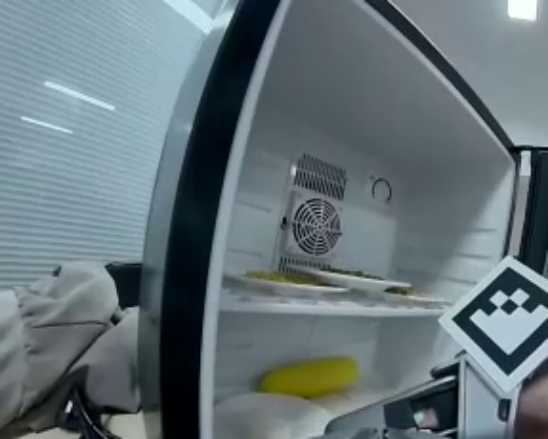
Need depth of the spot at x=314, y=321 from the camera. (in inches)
~16.6 inches.

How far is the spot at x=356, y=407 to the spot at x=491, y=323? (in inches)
~12.2 inches.

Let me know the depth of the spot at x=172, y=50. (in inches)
~48.9 inches.

